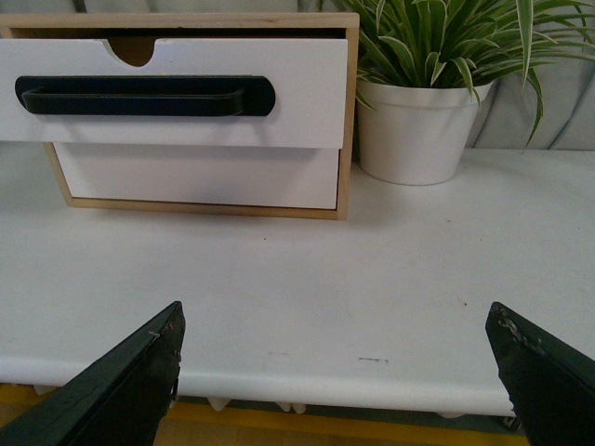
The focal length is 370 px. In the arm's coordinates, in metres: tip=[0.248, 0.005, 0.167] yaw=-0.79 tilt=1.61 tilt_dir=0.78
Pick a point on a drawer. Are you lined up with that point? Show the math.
Drawer: at (304, 70)
Where the gripper would land if lowered vertically: below the picture
Gap right in the picture ≈ -0.004 m
Gap up in the picture ≈ 0.212 m
Picture right, in the arm's axes = (cos(yaw), sin(yaw)) = (cos(-0.79), sin(-0.79)) = (0.704, -0.710)
Picture up, in the arm's axes = (-sin(yaw), cos(yaw)) = (0.710, 0.704)
Move = gap right × picture right + gap up × picture up = -0.004 × (0.704, -0.710) + 0.212 × (0.710, 0.704) = (0.148, 0.152) m
Target = tip + move = (0.248, 0.005) + (0.148, 0.152) = (0.396, 0.157) m
Length of the move = √(0.148² + 0.152²) = 0.212 m
Lined up (within 0.02 m)? 0.212 ≥ 0.02, so no
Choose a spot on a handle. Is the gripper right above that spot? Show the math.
Handle: at (46, 95)
Where the gripper would land if lowered vertically: below the picture
Gap right in the picture ≈ -0.205 m
Gap up in the picture ≈ 0.225 m
Picture right, in the arm's axes = (cos(yaw), sin(yaw)) = (cos(-0.79), sin(-0.79)) = (0.704, -0.710)
Picture up, in the arm's axes = (-sin(yaw), cos(yaw)) = (0.710, 0.704)
Move = gap right × picture right + gap up × picture up = -0.205 × (0.704, -0.710) + 0.225 × (0.710, 0.704) = (0.015, 0.304) m
Target = tip + move = (0.248, 0.005) + (0.015, 0.304) = (0.263, 0.309) m
Length of the move = √(0.015² + 0.304²) = 0.304 m
Lined up (within 0.02 m)? 0.304 ≥ 0.02, so no
